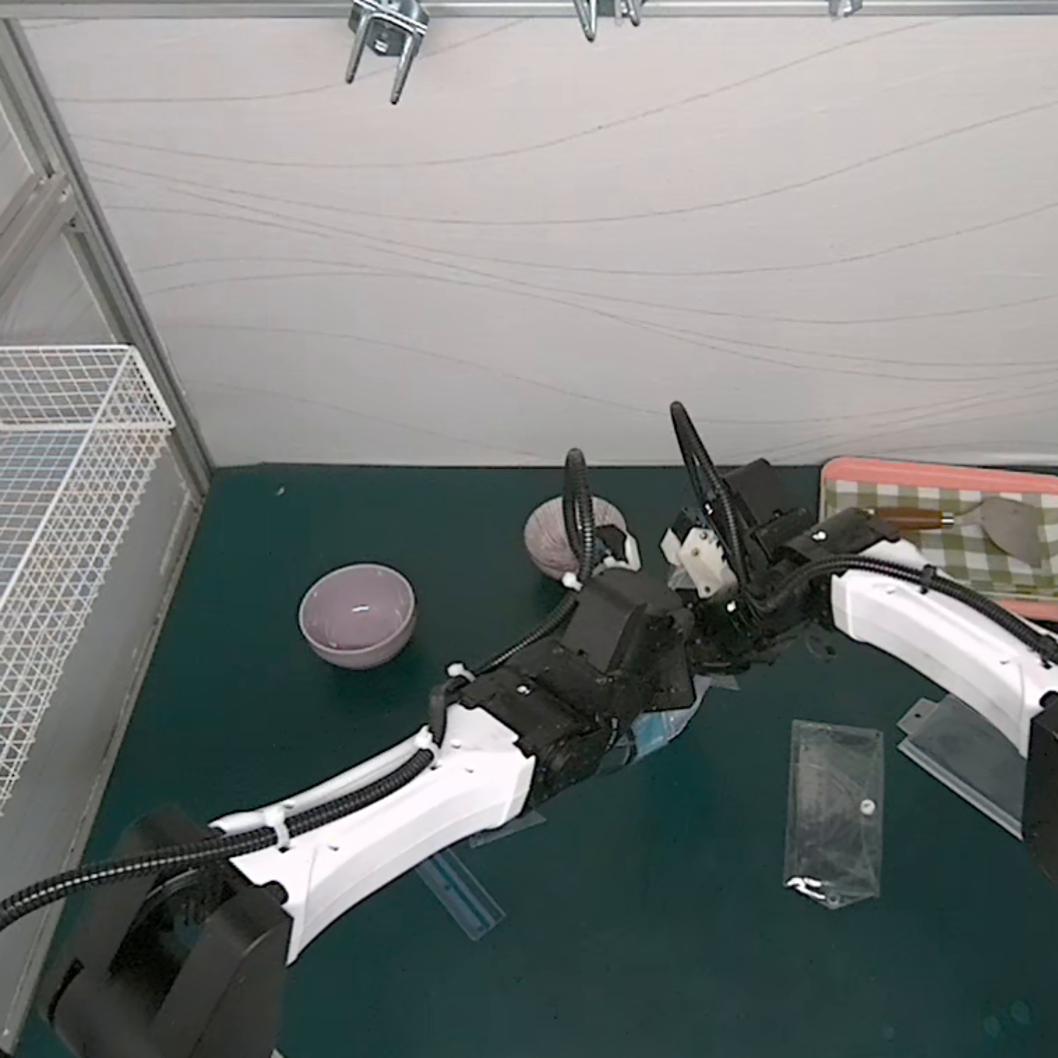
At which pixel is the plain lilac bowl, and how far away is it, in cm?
(359, 614), 107.0 cm
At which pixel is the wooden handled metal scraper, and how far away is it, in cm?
(1012, 525), 117.5 cm
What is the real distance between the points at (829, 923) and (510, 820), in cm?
41.8
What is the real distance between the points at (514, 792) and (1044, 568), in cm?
76.7
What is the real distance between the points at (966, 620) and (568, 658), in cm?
25.2
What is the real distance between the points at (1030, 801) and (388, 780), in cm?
35.6
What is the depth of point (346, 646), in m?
1.03
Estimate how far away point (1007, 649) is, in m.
0.60
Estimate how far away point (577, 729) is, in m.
0.62
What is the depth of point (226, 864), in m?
0.47
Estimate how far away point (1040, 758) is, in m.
0.55
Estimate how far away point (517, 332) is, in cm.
111.5
